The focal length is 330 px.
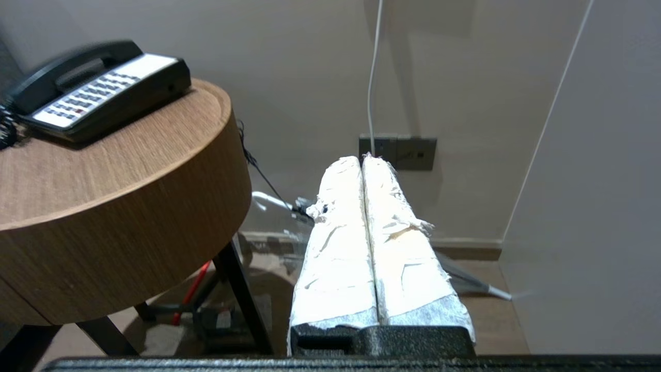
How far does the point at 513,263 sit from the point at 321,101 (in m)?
0.63

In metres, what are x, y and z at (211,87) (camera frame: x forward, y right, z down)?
(0.549, -0.197, -0.169)

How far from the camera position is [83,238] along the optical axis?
32.7 centimetres

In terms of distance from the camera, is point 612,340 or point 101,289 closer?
point 101,289

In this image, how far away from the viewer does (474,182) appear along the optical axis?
80.2 cm

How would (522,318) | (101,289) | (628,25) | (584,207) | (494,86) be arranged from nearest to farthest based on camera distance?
(101,289), (628,25), (584,207), (494,86), (522,318)

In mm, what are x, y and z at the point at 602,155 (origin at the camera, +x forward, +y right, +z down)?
(509, 423, -53)

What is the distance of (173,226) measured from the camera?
1.263 feet

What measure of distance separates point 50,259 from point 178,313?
2.033 feet

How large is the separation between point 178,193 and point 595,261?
626 mm

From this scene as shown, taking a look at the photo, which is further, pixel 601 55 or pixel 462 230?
pixel 462 230

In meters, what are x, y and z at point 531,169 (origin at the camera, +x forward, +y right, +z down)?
(0.750, 0.456, -0.044)

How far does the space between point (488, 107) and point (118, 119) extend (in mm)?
656

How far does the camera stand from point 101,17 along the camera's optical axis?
63.4 cm

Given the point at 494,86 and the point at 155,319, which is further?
the point at 155,319

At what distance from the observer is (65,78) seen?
475 mm

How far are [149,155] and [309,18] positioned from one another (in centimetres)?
37.5

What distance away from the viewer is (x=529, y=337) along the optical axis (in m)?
0.76

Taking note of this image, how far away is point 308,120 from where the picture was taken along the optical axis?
734mm

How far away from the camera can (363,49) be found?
24.31 inches

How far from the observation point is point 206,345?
0.80 meters

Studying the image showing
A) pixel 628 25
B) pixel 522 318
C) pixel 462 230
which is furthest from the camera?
pixel 462 230

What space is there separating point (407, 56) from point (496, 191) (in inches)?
16.22
